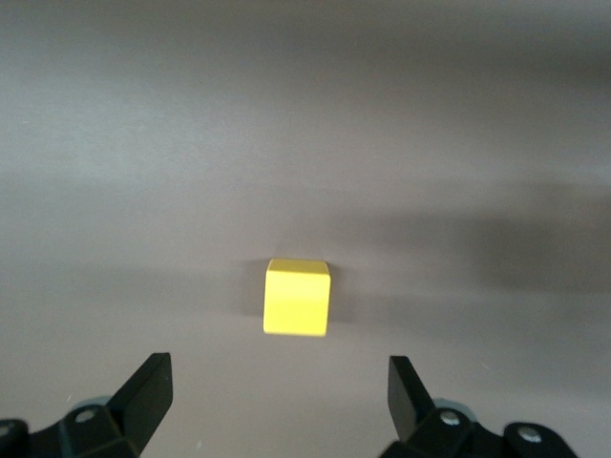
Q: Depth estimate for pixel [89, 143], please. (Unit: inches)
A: About 12.1 inches.
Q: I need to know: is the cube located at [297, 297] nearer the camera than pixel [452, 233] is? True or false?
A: True.
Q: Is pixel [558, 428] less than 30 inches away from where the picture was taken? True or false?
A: True.
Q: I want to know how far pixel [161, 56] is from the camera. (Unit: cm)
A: About 29.9 centimetres.
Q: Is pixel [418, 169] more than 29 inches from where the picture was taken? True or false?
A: False.
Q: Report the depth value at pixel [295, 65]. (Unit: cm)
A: About 30.1 centimetres.
